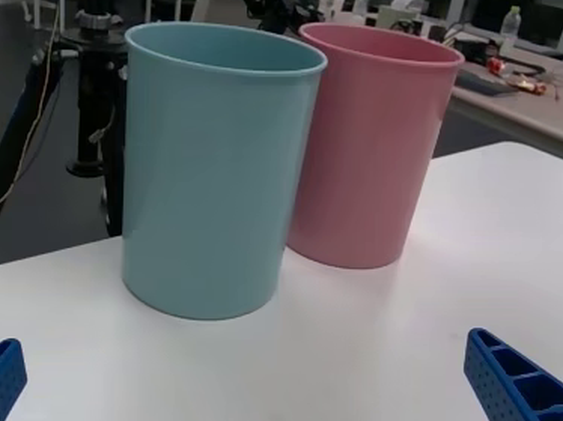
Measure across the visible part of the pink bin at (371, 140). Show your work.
True size ≈ 26.8 cm
Endpoints: (348, 269), (382, 29)
Size in the image = √((382 − 348)² + (269 − 29)²) = 242 px
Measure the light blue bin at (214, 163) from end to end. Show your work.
True size ≈ 26.8 cm
Endpoints: (221, 319), (226, 26)
Size in the image = √((226 − 221)² + (319 − 26)²) = 293 px
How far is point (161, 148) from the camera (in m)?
0.445
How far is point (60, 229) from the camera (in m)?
2.285
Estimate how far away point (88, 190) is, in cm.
262.4
